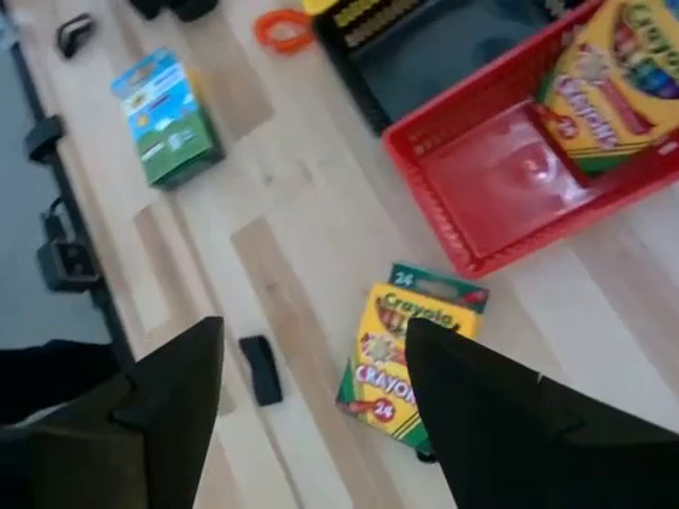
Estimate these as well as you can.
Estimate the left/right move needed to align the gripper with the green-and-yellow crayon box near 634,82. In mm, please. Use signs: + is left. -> -180
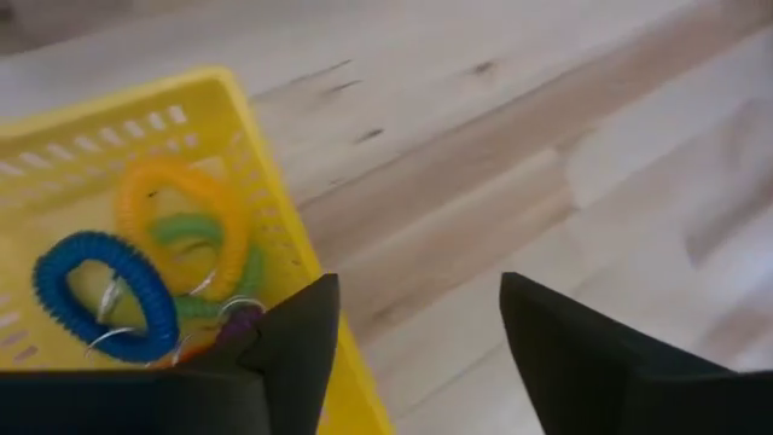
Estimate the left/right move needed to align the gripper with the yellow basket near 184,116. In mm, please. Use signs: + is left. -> 79
